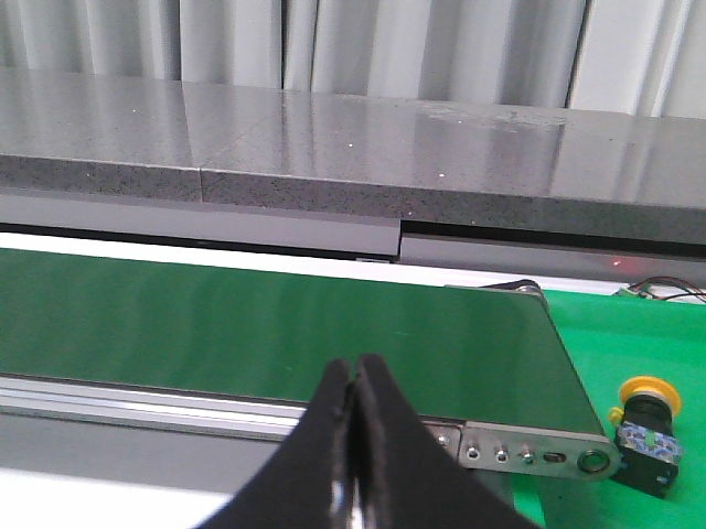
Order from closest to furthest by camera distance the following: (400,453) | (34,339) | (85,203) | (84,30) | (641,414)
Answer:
(400,453)
(34,339)
(641,414)
(85,203)
(84,30)

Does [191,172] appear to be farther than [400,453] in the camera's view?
Yes

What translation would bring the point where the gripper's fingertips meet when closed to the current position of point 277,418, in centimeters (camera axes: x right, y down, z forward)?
(-4.2, 5.9, 18.2)

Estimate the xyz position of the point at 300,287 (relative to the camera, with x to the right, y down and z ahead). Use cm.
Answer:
(-3.7, 2.7, 41.0)

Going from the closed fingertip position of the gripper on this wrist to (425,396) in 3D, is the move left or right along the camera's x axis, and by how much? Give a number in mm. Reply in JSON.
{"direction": "right", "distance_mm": 40}

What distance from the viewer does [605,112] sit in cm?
110.4

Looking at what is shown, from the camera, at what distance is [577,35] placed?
1.078 metres

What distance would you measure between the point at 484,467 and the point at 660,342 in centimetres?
29.2

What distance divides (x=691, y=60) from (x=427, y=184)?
0.797 meters

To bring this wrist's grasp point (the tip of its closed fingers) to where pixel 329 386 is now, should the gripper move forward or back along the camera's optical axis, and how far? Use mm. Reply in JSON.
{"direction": "back", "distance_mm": 18}

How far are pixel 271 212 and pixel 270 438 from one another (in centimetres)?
33.3

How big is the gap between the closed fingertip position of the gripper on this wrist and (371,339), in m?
0.239

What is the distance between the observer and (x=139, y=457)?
34.3 cm

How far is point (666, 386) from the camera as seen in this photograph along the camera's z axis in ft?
1.249

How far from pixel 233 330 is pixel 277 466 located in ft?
0.950

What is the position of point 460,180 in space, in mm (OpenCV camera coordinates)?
(124, -80, 605)

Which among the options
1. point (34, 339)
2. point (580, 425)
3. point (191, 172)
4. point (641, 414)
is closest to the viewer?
point (580, 425)

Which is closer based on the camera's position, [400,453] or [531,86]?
[400,453]

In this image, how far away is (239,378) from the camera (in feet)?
1.022

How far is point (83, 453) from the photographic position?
0.343 metres

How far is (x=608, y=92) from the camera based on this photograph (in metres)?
1.096

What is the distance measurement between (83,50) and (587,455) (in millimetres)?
1273

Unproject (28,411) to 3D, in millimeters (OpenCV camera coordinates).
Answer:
(-187, 93, 320)

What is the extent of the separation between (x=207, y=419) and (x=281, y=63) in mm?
985

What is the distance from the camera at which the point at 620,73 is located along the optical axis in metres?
1.077

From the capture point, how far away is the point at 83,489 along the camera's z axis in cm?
32.2

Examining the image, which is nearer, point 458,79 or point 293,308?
point 293,308
